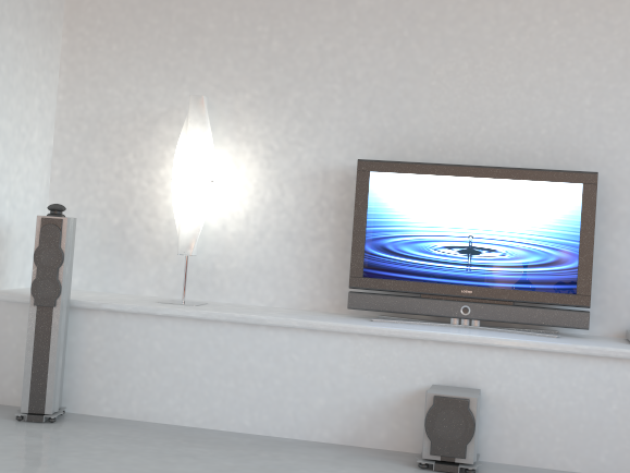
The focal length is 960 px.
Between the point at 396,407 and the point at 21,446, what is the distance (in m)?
1.91

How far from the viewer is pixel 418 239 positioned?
553 centimetres

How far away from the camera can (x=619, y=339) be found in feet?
17.7

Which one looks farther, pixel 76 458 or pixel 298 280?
pixel 298 280

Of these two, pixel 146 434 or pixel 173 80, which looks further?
pixel 173 80

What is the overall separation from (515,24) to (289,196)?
67.1 inches

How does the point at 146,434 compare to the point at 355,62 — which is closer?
the point at 146,434

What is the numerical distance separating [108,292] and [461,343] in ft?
7.73

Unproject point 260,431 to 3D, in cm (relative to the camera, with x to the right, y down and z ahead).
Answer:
(-30, 106, 535)

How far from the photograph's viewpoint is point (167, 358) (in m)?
5.47

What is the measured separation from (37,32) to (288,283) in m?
2.21

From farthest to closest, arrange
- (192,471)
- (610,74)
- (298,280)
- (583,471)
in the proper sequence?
(298,280) > (610,74) > (583,471) > (192,471)

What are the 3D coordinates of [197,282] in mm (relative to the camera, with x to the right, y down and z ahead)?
(-735, 287, 6070)

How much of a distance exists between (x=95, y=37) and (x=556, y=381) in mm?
3585

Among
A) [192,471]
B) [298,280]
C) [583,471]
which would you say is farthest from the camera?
[298,280]

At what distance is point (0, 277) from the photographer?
5.81 meters

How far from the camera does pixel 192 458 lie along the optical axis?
4.73 meters

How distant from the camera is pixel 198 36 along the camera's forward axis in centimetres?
609

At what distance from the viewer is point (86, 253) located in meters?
6.24

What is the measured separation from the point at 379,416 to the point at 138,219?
2.05m

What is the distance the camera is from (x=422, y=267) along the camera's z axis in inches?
217

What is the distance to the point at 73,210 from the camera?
6263mm

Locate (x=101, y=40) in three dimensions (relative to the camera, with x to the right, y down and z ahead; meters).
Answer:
(-1.38, -1.27, 6.23)
